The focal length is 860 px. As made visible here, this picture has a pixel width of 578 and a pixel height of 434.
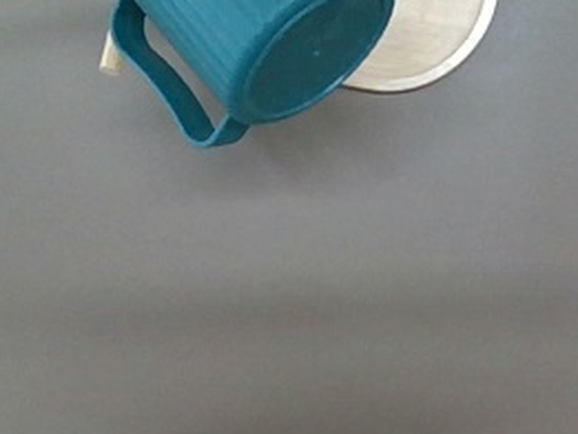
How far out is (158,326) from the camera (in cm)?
58.7

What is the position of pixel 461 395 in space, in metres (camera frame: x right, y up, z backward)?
(0.119, -0.123, -0.578)

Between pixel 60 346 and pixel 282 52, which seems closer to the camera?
pixel 282 52

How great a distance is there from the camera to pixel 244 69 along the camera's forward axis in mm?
296

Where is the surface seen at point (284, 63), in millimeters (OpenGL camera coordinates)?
(-1, 52, -305)

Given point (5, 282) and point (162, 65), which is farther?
point (5, 282)

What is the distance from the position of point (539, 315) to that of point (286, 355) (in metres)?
0.174

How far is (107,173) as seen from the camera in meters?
0.577

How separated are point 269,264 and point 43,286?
15.3 centimetres

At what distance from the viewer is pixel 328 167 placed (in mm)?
566

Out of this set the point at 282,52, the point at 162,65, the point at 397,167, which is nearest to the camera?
the point at 282,52

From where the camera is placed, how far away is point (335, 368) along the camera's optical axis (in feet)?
1.908

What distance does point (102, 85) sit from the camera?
57.0 cm

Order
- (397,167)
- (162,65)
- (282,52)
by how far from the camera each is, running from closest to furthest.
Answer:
(282,52)
(162,65)
(397,167)

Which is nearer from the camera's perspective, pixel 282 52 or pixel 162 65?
pixel 282 52

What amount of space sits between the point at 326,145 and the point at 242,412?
0.631 ft

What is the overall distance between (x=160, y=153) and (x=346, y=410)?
213 mm

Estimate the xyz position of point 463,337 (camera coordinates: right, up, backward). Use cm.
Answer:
(11.9, -8.2, -57.3)

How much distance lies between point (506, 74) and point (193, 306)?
0.254m

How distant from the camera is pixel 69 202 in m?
0.580

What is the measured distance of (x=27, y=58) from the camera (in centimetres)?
57.1

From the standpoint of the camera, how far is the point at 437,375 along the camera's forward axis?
577mm

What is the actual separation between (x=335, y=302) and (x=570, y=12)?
0.776ft
